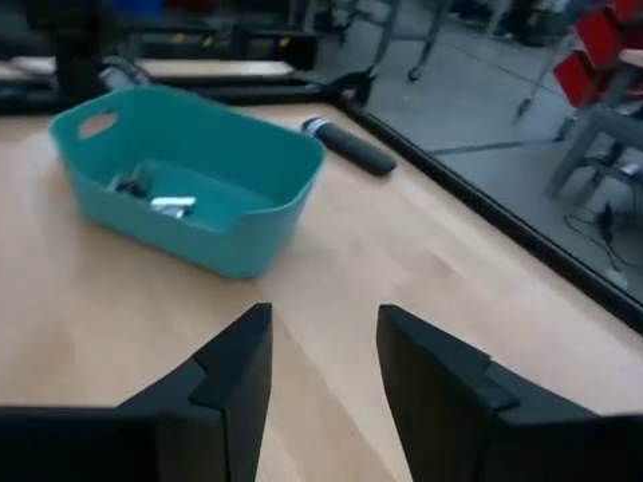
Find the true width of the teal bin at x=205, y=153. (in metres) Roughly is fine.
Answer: ~0.20 metres.
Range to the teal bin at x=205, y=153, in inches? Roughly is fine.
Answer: ~17 inches.
